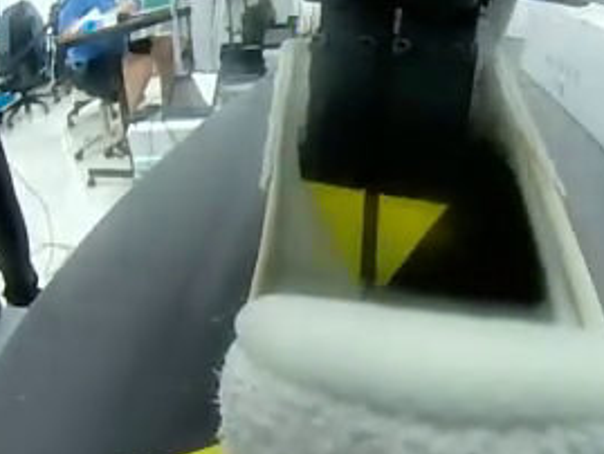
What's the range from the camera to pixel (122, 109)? 215.9 centimeters
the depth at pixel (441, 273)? 13.8 centimeters
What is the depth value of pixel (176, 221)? 28.3 centimeters
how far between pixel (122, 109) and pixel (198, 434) 227.6 centimeters
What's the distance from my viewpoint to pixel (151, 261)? 24.7 centimeters
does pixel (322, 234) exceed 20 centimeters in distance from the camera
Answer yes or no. no
